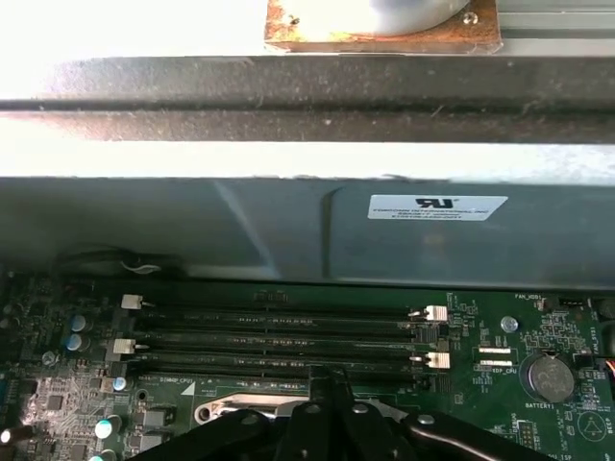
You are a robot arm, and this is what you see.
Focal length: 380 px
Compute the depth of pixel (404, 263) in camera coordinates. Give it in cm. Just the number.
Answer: 15.1
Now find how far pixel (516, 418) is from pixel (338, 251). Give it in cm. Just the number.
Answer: 12.3
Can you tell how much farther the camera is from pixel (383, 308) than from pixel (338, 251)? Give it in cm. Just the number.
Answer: 5.4
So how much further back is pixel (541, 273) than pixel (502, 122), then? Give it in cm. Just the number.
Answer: 11.2
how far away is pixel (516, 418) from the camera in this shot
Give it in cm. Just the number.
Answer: 17.4
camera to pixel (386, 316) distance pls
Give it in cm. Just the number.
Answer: 18.7
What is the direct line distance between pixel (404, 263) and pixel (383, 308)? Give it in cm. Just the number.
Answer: 4.5
